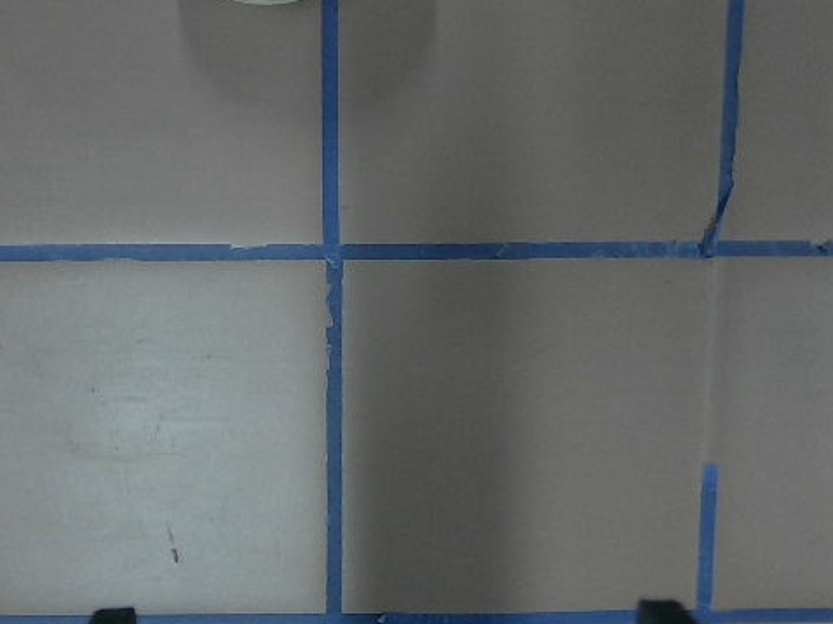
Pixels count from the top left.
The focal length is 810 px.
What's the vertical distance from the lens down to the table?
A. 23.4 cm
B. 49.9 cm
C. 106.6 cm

B

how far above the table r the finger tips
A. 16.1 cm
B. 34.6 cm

B

